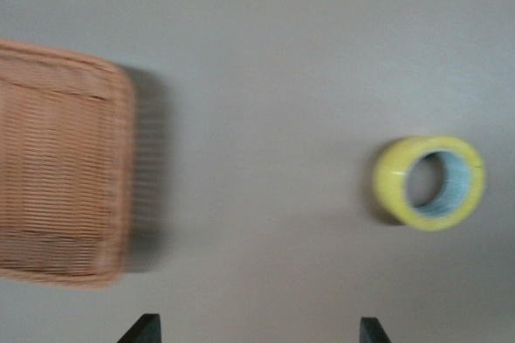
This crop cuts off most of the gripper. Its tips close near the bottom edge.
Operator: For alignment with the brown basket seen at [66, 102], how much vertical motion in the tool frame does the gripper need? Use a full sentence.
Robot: The up/down offset of the brown basket from the tool axis, in the tool frame, is 16.1 centimetres up.
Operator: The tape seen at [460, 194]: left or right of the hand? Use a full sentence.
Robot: The tape lies to the gripper's right.
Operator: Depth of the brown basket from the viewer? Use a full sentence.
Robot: The brown basket has a depth from the camera of 37.8 centimetres.
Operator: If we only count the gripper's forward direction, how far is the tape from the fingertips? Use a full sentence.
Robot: Counting only the direction the gripper points, the tape is ahead of the jaw tips by 23.1 centimetres.
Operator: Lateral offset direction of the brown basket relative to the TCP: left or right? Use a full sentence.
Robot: From the hand's current position, the brown basket is to the left.
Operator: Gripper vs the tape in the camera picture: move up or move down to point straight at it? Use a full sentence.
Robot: For pointing at the tape, the required shift in the wrist image is up.
